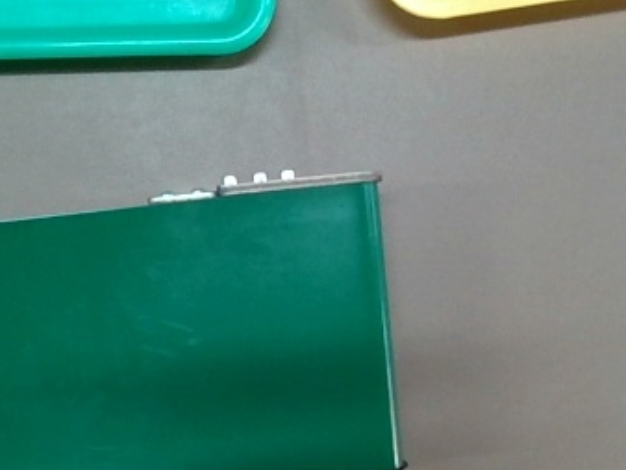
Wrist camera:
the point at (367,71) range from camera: 42.3 centimetres
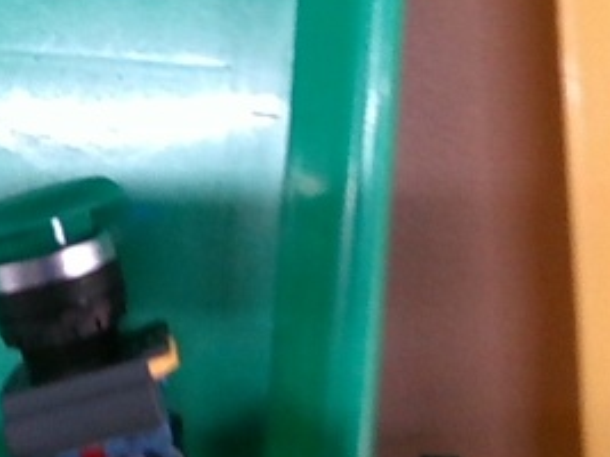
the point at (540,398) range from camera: 22.9 centimetres
